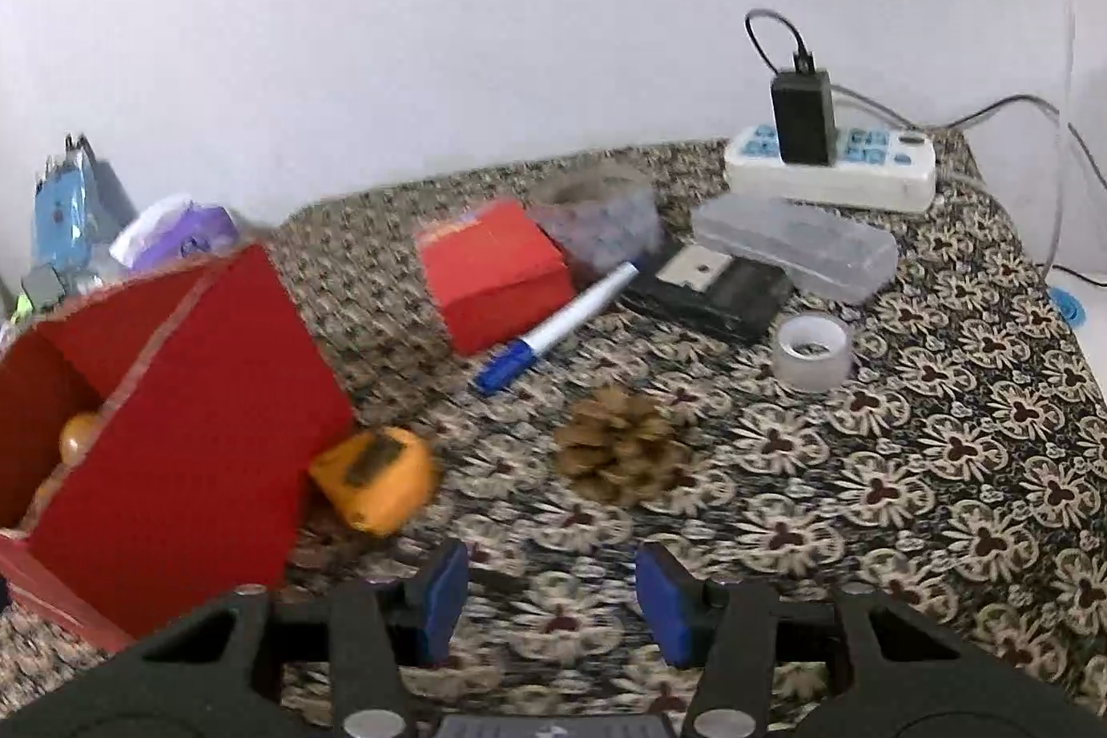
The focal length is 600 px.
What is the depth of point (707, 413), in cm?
28.6
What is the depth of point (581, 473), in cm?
24.9
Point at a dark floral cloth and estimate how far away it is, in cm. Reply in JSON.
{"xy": [962, 477], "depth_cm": 21.8}
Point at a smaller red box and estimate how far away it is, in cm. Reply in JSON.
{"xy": [495, 274], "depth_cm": 35.1}
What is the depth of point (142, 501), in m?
0.198
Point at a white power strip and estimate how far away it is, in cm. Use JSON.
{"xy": [882, 169], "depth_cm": 35.6}
